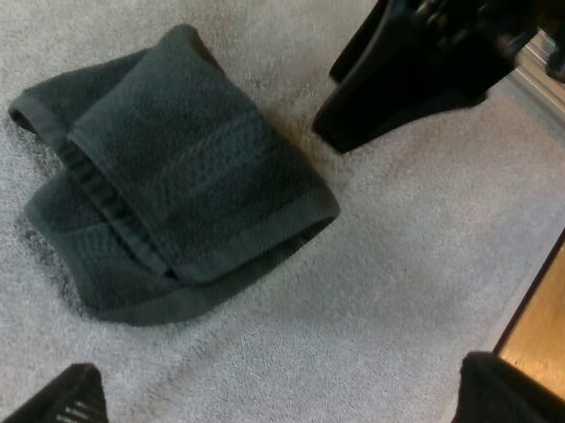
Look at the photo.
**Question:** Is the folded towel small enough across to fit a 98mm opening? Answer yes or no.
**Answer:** no

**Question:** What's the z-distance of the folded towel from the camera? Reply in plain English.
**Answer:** Looks like 340mm.

